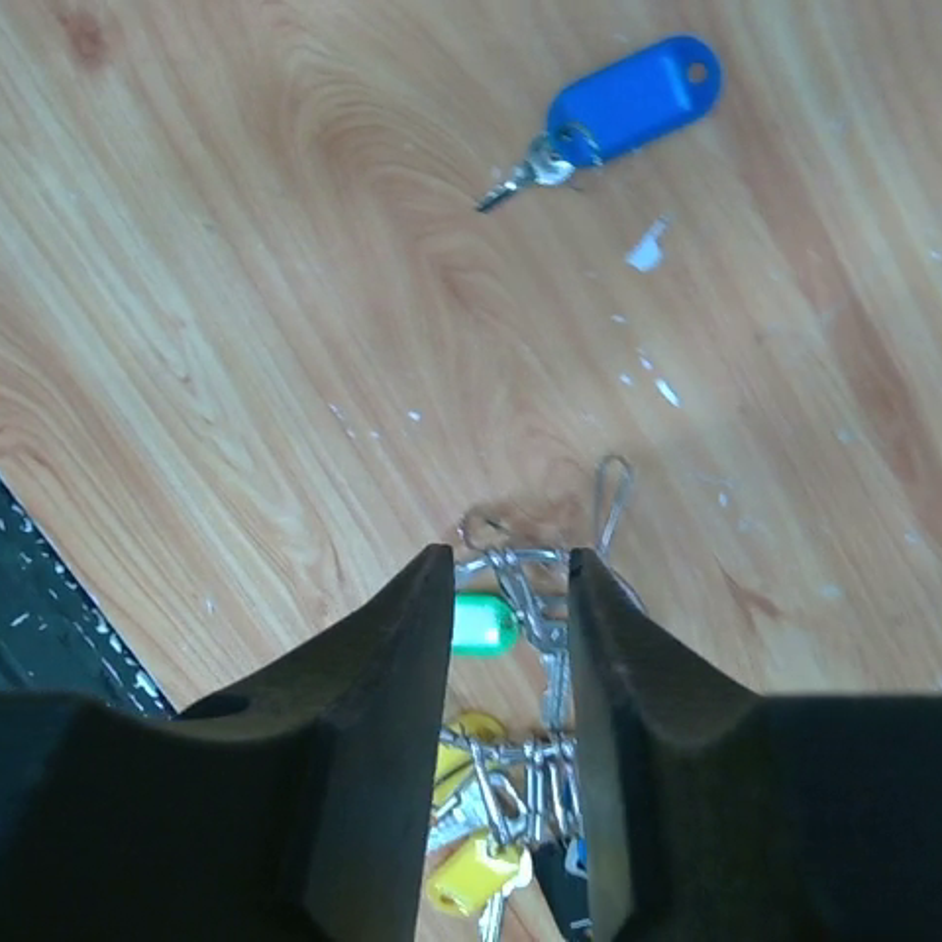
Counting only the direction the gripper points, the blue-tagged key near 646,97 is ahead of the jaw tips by 0.13 meters.
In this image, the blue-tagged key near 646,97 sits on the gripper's right.
